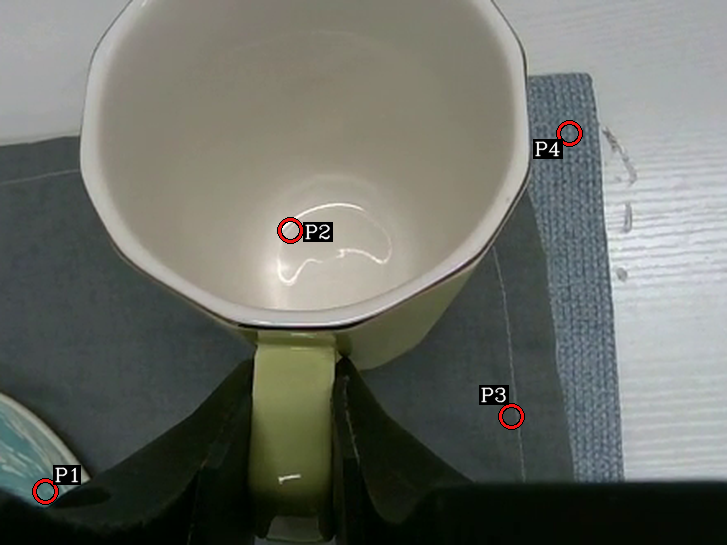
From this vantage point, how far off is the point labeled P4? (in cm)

The depth of the point labeled P4 is 26.3 centimeters.

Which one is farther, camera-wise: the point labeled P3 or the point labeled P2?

In terms of distance to the camera, between the point labeled P3 and the point labeled P2 the larger belongs to the point labeled P3.

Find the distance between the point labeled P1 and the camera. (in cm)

Looking through the camera, the point labeled P1 is about 26.4 centimeters away.

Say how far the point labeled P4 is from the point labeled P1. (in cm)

Going straight from the point labeled P4 to the point labeled P1 covers 26.3 centimeters.

